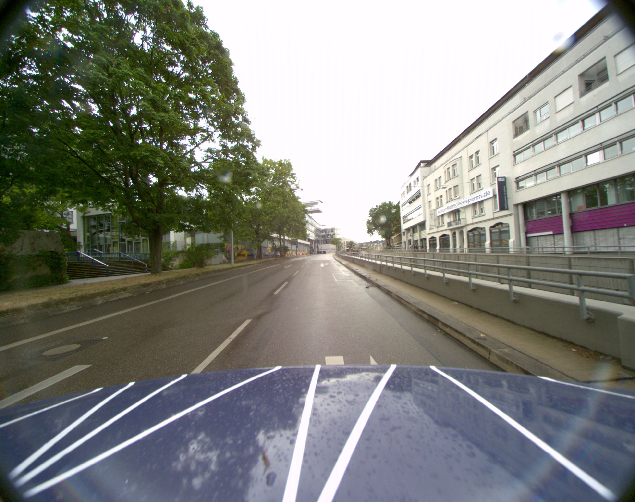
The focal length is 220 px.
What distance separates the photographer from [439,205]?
41.8 metres

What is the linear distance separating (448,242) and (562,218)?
18.1m

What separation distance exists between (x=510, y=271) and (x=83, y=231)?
53664mm

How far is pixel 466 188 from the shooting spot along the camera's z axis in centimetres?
3342

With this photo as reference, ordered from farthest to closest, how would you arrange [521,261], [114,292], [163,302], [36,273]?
[36,273] → [521,261] → [114,292] → [163,302]

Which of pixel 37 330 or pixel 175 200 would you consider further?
pixel 175 200

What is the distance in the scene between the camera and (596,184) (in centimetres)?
1880

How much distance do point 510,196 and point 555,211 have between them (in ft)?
16.0

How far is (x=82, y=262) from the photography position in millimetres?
22207

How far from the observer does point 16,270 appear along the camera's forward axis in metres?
12.7

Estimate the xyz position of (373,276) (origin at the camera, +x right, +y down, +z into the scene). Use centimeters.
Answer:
(287, 120, 1164)

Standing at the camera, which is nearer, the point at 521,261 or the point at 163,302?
the point at 163,302

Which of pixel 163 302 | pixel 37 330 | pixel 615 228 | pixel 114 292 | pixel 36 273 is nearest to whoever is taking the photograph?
pixel 37 330

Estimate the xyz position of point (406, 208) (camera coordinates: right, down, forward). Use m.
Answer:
(22.76, -11.66, 57.99)

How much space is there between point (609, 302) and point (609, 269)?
128 cm

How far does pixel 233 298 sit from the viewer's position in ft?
27.5

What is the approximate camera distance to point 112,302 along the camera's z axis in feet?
26.4

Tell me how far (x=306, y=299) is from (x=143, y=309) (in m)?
5.27

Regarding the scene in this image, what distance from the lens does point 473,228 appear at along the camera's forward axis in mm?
32591

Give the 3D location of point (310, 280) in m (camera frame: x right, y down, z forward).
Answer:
(-0.47, 1.48, 12.11)

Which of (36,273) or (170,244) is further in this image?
(170,244)

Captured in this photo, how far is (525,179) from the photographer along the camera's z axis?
24.2m

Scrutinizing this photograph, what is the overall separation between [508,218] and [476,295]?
29.7 m
